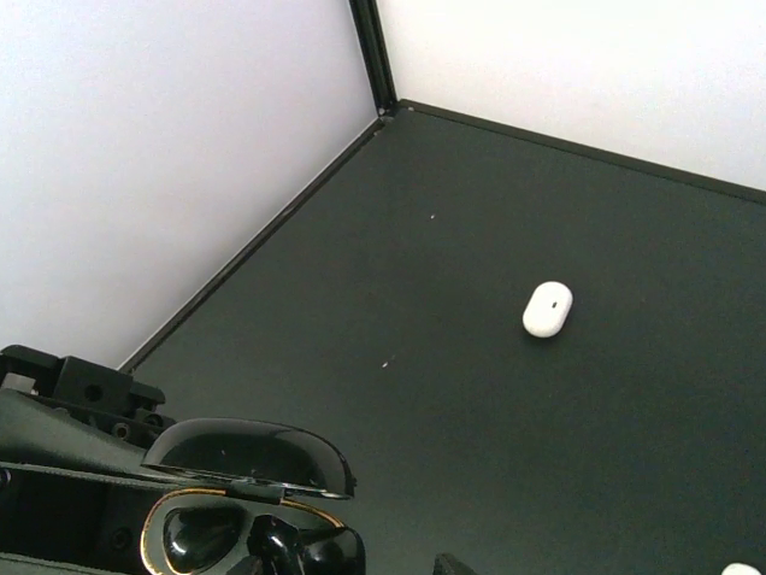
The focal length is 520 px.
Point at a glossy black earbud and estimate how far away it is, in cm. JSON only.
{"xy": [202, 531], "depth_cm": 12.8}
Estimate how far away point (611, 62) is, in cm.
60.7
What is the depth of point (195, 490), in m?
0.13
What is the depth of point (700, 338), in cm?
50.7
